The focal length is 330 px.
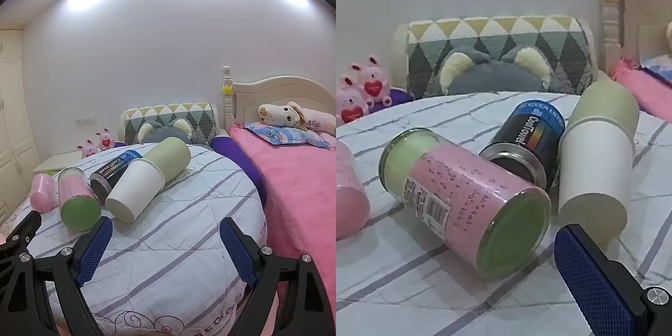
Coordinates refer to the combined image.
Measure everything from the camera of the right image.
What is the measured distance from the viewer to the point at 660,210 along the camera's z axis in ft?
0.887

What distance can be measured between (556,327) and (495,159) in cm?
13.8

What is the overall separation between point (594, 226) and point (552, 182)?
9.4cm

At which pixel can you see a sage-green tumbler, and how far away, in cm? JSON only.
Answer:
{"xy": [610, 101], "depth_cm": 32.8}

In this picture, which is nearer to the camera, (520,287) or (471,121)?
(520,287)

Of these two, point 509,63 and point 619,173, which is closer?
point 619,173

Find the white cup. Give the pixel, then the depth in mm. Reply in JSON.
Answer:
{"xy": [594, 176], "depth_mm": 231}

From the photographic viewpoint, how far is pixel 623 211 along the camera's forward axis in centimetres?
22.0

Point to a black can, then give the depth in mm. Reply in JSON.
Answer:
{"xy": [525, 138], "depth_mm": 270}

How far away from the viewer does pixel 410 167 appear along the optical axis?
0.235 metres

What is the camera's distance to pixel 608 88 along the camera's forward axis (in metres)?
0.347

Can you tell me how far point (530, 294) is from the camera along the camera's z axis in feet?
0.663

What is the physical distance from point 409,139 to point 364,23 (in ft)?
3.908

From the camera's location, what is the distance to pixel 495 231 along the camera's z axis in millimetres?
185

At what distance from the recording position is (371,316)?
0.576 ft

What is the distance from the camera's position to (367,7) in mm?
1144

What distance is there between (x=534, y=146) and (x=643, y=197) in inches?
4.75

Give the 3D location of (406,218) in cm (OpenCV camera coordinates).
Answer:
(-8.0, 4.3, 26.4)

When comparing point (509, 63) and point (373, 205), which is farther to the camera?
point (509, 63)

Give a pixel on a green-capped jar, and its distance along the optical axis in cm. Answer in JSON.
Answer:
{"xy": [467, 202], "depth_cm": 19.8}

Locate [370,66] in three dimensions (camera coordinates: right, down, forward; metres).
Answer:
(-0.402, -0.312, 0.911)
